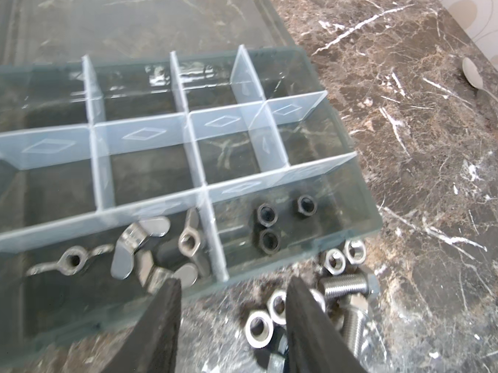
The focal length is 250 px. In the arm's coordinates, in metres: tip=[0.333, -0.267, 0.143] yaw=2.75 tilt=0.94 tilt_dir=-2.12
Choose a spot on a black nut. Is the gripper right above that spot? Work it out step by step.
Black nut: pixel (266, 214)
Spot straight below the gripper: (204, 289)
Error right in the picture ≈ 0.062 m
Error up in the picture ≈ 0.058 m
Picture right, in the arm's axes = (cos(yaw), sin(yaw)) = (cos(2.75), sin(2.75)) = (-0.924, 0.382)
Picture up, in the arm's axes = (-sin(yaw), cos(yaw)) = (-0.382, -0.924)
Move = error right × picture right + error up × picture up = 0.062 × (-0.924, 0.382) + 0.058 × (-0.382, -0.924) = (-0.079, -0.030) m
New position = tip + move = (0.333, -0.267) + (-0.079, -0.030) = (0.254, -0.297) m
Distance to move = √((-0.079)² + (-0.030)²) = 0.085 m
Lined up (within 0.02 m)? 0.085 ≥ 0.02, so no
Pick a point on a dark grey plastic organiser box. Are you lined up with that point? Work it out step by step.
Dark grey plastic organiser box: pixel (156, 106)
Spot straight below the gripper: (204, 289)
Error right in the picture ≈ -0.054 m
Error up in the picture ≈ 0.163 m
Picture right, in the arm's axes = (cos(yaw), sin(yaw)) = (cos(2.75), sin(2.75)) = (-0.924, 0.382)
Picture up, in the arm's axes = (-sin(yaw), cos(yaw)) = (-0.382, -0.924)
Move = error right × picture right + error up × picture up = -0.054 × (-0.924, 0.382) + 0.163 × (-0.382, -0.924) = (-0.012, -0.171) m
New position = tip + move = (0.333, -0.267) + (-0.012, -0.171) = (0.321, -0.438) m
Distance to move = √((-0.012)² + (-0.171)²) = 0.171 m
Lined up (within 0.02 m)? 0.171 ≥ 0.02, so no
